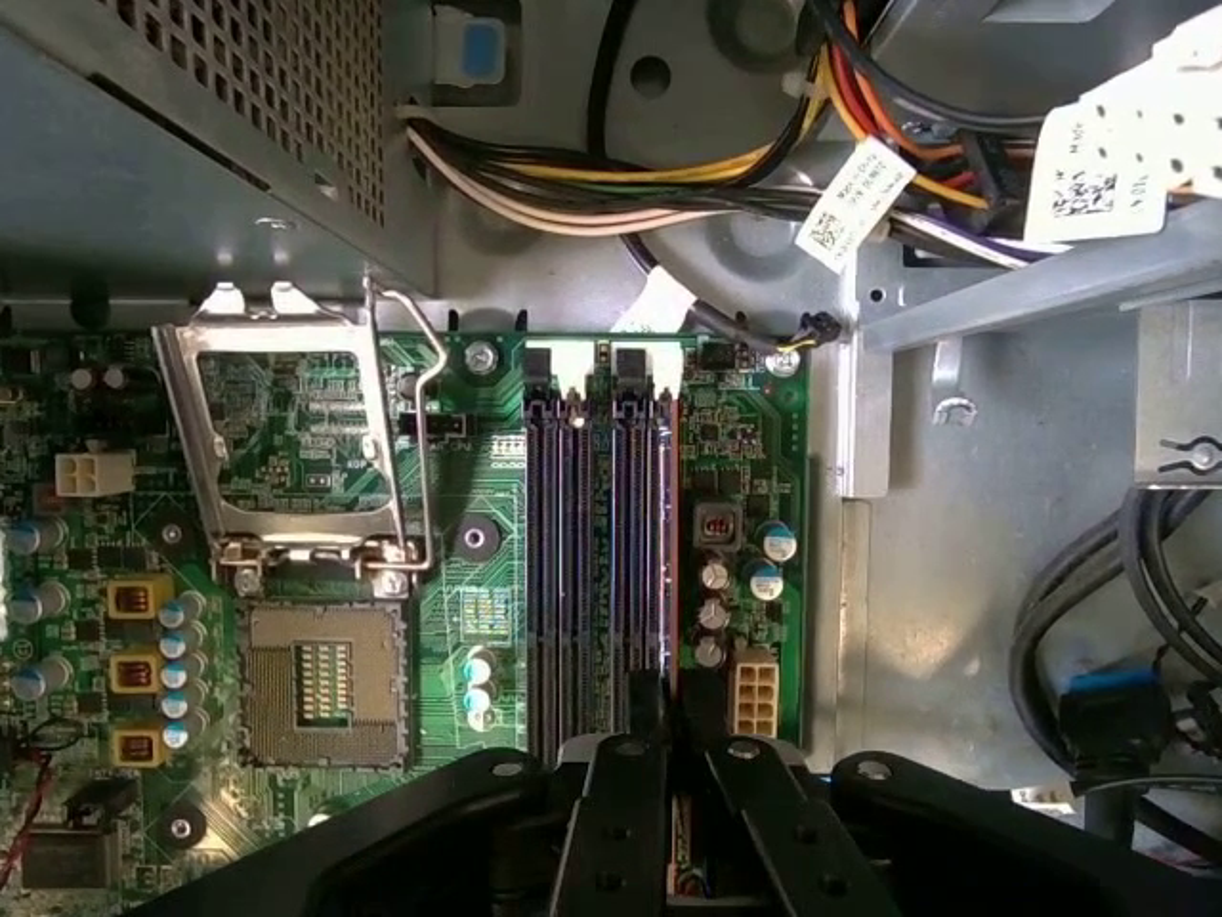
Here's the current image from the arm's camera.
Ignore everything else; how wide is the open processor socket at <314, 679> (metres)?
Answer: 0.040m
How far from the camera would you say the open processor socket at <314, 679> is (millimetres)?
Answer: 186mm
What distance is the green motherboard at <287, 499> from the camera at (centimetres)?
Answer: 18.4cm
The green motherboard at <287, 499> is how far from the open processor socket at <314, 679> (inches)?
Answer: 1.8in
